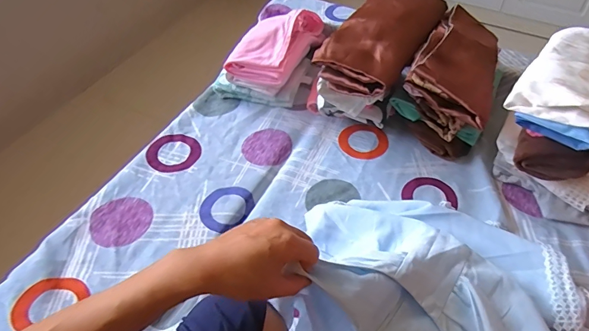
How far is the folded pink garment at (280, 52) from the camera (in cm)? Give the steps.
Edges: (308, 10), (242, 85)
True span ≈ 21.6 cm
Span in pixels = √((308 − 242)² + (85 − 10)²) = 100 px
Focal length ≈ 390 px
Depth = focal length × true span ÷ span in pixels = 390 × 21.6 ÷ 100 = 84.2 cm
